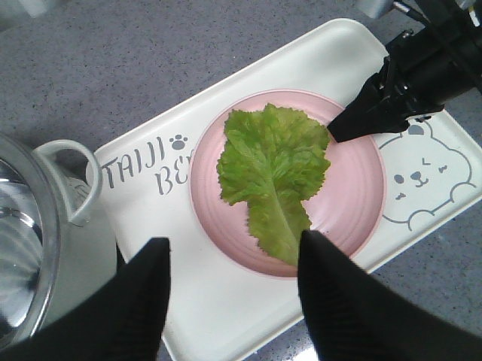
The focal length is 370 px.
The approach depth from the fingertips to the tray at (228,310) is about 0.181 m.
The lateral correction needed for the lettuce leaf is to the right.
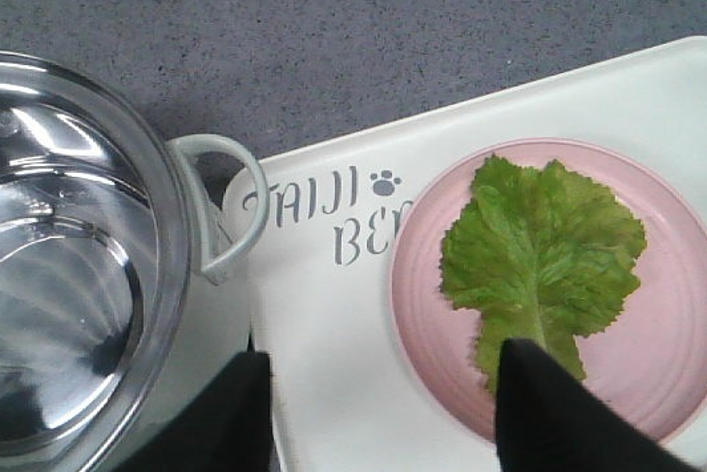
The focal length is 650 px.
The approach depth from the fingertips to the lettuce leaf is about 0.259 m.
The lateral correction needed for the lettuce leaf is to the right.
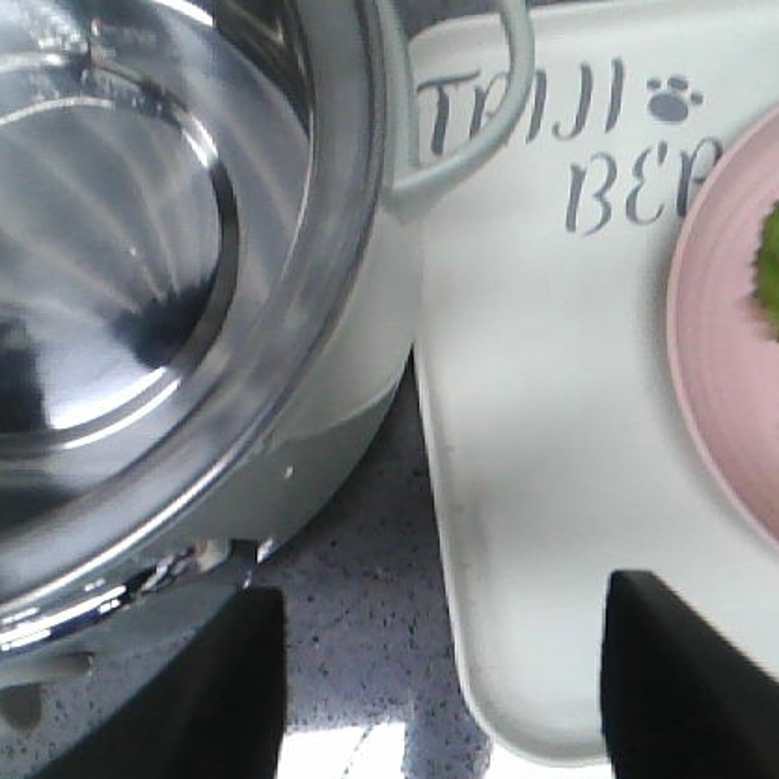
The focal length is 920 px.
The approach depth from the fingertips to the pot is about 0.211 m.
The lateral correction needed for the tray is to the right.
